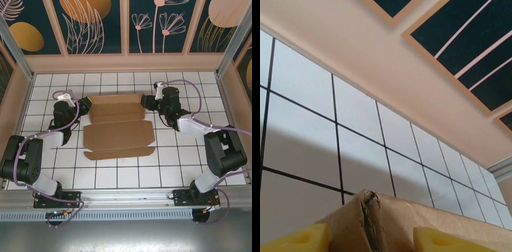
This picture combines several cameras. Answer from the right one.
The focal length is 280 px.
Question: What's the distance from my viewpoint to the paper box near x=353, y=251?
Answer: 0.082 m or so.

Question: Please report the left/right offset of the paper box near x=353, y=251 from the gripper.
Answer: 0.005 m to the left, roughly.

